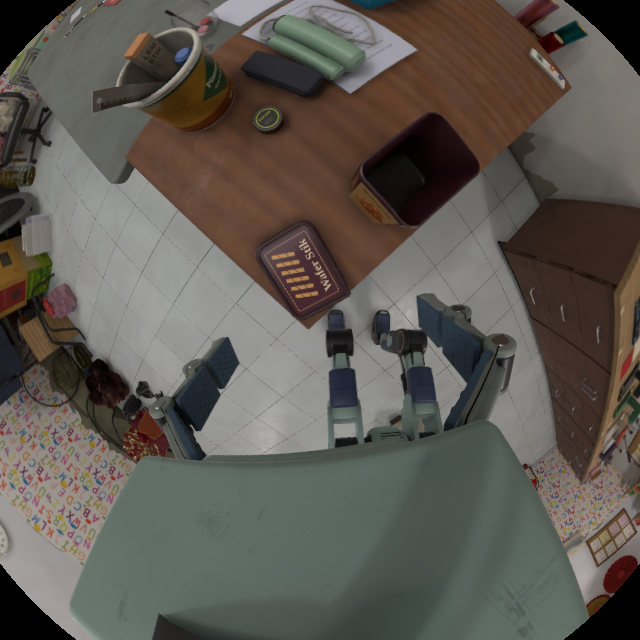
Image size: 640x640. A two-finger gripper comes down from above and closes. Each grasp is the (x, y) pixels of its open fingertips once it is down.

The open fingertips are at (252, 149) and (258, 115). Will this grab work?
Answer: No

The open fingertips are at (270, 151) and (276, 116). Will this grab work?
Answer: No

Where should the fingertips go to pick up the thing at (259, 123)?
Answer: [[251, 131], [288, 112]]

